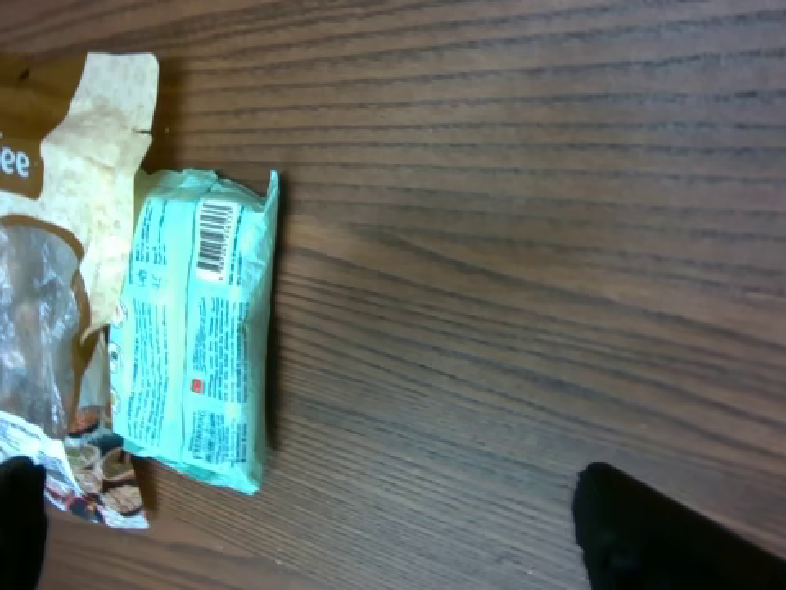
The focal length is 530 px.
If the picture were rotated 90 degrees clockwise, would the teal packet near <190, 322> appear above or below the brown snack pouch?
Below

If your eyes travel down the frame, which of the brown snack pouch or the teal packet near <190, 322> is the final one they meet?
The teal packet

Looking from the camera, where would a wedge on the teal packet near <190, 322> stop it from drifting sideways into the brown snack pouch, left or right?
Left

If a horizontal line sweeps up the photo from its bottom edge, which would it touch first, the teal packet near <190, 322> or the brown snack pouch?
The teal packet

